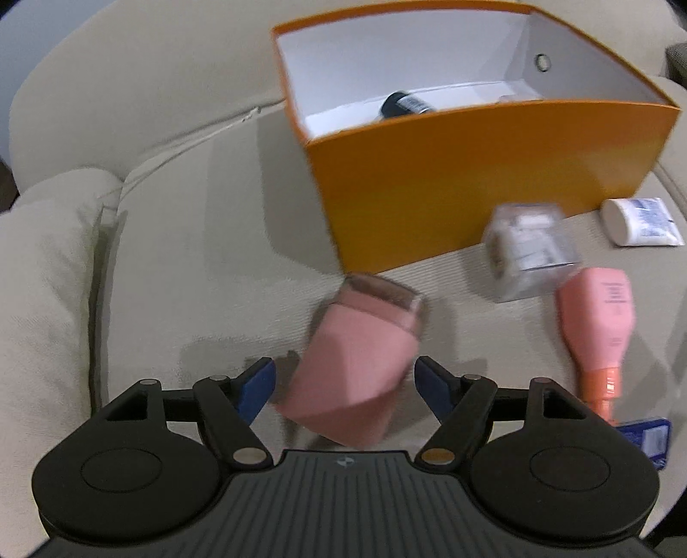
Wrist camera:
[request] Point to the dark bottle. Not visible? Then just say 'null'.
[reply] 404,105
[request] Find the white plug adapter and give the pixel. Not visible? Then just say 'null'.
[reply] null
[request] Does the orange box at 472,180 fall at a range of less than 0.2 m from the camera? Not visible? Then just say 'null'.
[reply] yes
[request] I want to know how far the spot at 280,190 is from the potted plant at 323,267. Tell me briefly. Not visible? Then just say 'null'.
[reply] null
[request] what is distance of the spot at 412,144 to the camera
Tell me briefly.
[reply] It's about 0.127 m away.
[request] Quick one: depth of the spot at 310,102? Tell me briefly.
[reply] I'd say 0.288 m.
